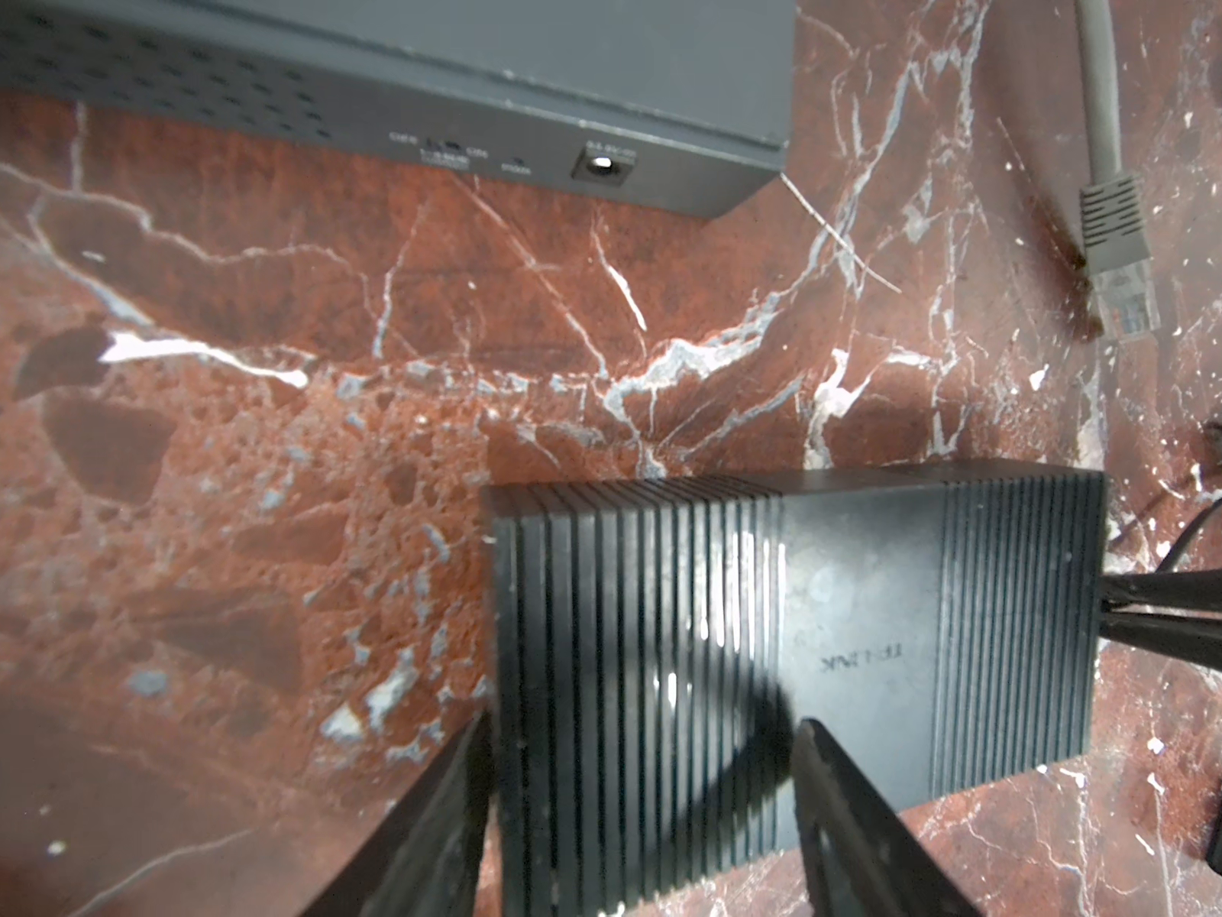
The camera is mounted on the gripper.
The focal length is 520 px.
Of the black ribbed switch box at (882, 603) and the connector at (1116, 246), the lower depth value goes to the black ribbed switch box.
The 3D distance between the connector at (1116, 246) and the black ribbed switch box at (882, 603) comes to 5 inches.
